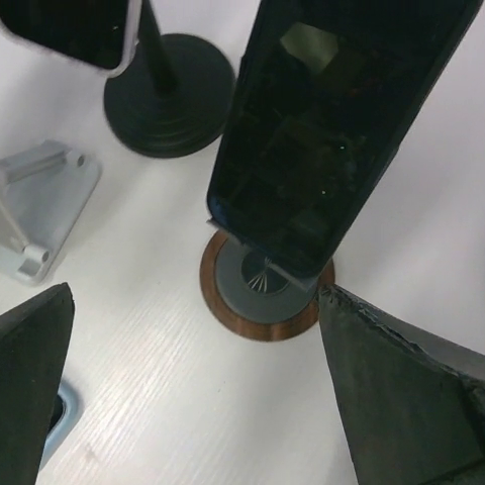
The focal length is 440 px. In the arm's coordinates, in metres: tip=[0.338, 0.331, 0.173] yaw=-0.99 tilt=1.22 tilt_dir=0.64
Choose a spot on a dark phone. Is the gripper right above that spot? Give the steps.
Dark phone: pixel (317, 121)
Going straight down, the gripper lands at: (230, 344)
Offset right in the picture ~ 0.049 m
Offset up in the picture ~ 0.077 m
Picture right, in the arm's axes = (cos(yaw), sin(yaw)) = (cos(-0.99), sin(-0.99)) = (0.549, -0.836)
Picture up, in the arm's axes = (-sin(yaw), cos(yaw)) = (0.836, 0.549)
Move = offset right * picture right + offset up * picture up = 0.049 * (0.549, -0.836) + 0.077 * (0.836, 0.549) = (0.091, 0.001) m
Goal = tip + move = (0.338, 0.331) + (0.091, 0.001) = (0.429, 0.332) m
Distance to move = sqrt(0.091**2 + 0.001**2) = 0.091 m
Lined up (within 0.02 m)? 0.091 >= 0.02, so no
